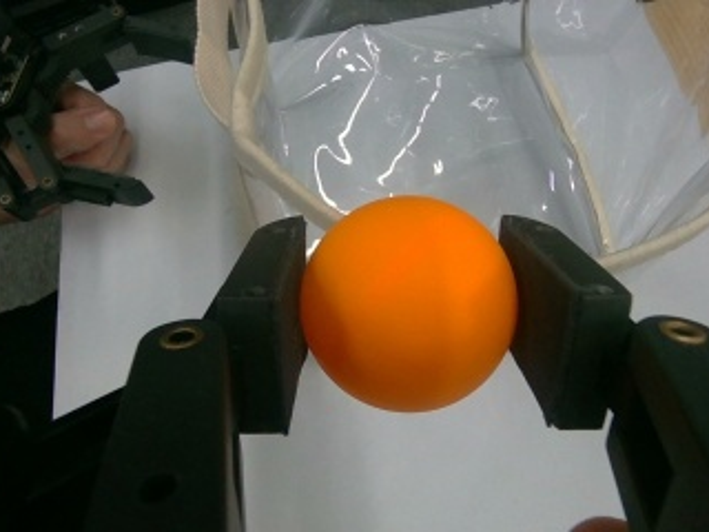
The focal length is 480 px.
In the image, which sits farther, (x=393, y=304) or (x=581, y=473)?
(x=581, y=473)

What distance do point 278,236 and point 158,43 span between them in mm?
254

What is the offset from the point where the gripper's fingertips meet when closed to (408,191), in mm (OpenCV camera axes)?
(29, -62, 250)

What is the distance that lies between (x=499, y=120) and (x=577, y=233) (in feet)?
0.354

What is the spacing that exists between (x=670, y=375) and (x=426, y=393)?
41mm

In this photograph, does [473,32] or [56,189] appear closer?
[56,189]

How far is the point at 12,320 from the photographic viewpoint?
1.604 feet

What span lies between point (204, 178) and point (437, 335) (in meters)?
0.333

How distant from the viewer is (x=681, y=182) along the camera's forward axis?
0.346m

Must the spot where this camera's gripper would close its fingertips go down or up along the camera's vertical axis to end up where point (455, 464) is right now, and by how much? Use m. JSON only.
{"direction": "down", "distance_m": 0.116}

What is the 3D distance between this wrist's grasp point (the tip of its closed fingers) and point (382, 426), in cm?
21.6

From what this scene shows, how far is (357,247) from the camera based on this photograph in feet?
0.301

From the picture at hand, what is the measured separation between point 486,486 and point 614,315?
252 millimetres

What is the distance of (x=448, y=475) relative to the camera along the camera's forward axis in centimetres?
29.3

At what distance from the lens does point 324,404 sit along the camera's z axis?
0.314 meters

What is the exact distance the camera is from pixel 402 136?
14.85 inches

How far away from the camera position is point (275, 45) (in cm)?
40.5

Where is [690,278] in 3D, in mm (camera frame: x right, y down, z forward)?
(230, 8, 321)

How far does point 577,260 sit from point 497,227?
26.9 centimetres

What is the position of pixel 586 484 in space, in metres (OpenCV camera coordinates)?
(0.140, 0.132, 0.284)

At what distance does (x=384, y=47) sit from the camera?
401mm

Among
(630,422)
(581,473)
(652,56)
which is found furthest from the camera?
(652,56)

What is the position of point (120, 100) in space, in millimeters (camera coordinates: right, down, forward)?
(-198, -140, 414)

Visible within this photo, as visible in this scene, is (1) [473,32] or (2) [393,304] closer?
(2) [393,304]

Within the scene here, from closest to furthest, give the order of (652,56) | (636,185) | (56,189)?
(56,189), (636,185), (652,56)

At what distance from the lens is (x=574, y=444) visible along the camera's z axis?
29.2 centimetres

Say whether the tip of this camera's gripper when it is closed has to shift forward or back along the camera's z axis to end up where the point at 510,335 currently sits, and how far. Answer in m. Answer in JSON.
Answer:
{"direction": "back", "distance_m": 0.019}
